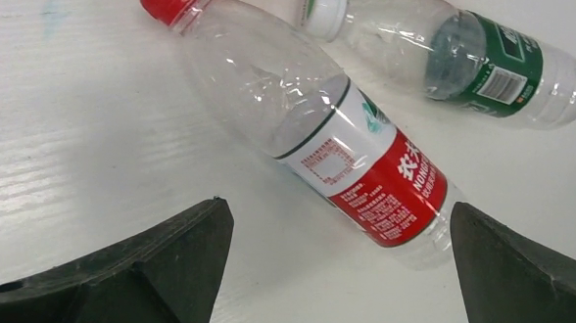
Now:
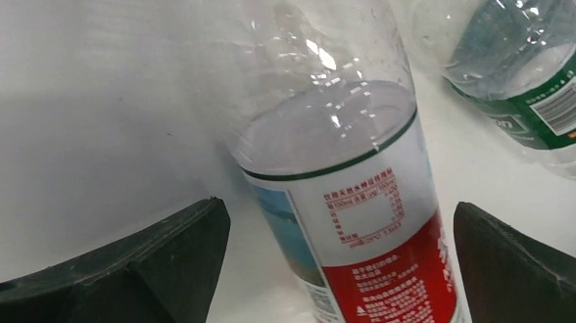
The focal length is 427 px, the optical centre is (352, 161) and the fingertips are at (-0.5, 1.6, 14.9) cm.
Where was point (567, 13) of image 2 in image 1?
[471, 31]
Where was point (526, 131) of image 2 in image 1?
[487, 108]
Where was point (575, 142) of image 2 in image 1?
[525, 103]
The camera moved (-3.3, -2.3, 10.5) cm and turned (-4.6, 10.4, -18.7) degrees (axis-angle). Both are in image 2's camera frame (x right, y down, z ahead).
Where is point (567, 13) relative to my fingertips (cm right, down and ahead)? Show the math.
Same point in image 1: (471, 31)
Lens distortion: small
Without the rotation = (471, 31) rotated by (4.6, -10.4, 18.7) degrees = (434, 32)
Shift in x = 434 - 567 = -133 px
Pixels from centre = 434 - 352 = 82 px
Depth = (focal length · move right - pixels from centre · move ahead) / shift = (427 · (-3.3) - 82 · 10.5) / (-133) = (-1409.1 - 861) / (-133) = -2270.1 / (-133) = 17.1 cm
Right of the camera = (x - centre x) · depth / focal length = (567 - 352) · 17.1 / 427 = 8.6 cm
Down from the camera = (y - centre y) · depth / focal length = (13 - 161) · 17.1 / 427 = -5.9 cm
Offset = (right, down, depth) - fingertips = (8.6, -5.9, 17.1) - (-0.5, 1.6, 14.9) = (9.1, -7.5, 2.2) cm
Between the fingers? no
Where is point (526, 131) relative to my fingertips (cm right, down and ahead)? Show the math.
Same point in image 1: (487, 108)
Lens distortion: small
Without the rotation = (487, 108) rotated by (4.6, -10.4, 18.7) degrees = (422, 109)
Shift in x = 422 - 526 = -104 px
Pixels from centre = 422 - 352 = 70 px
Depth = (focal length · move right - pixels from centre · move ahead) / shift = (427 · (-3.3) - 70 · 10.5) / (-104) = (-1409.1 - 735) / (-104) = -2144.1 / (-104) = 20.6 cm
Right of the camera = (x - centre x) · depth / focal length = (526 - 352) · 20.6 / 427 = 8.4 cm
Down from the camera = (y - centre y) · depth / focal length = (131 - 161) · 20.6 / 427 = -1.4 cm
Offset = (right, down, depth) - fingertips = (8.4, -1.4, 20.6) - (-0.5, 1.6, 14.9) = (8.9, -3.0, 5.7) cm
Between the fingers? no
